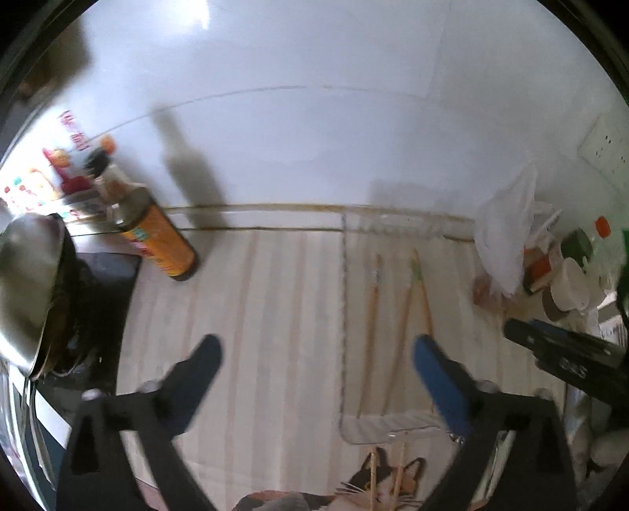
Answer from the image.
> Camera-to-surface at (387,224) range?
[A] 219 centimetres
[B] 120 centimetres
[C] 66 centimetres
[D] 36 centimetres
[D]
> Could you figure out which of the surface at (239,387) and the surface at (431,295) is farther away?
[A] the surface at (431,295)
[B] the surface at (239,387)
[A]
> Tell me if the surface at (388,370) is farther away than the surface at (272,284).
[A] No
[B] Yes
[A]
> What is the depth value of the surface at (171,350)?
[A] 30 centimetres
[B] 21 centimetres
[A]
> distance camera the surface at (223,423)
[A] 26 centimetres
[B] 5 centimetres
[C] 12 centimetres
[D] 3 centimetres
[A]
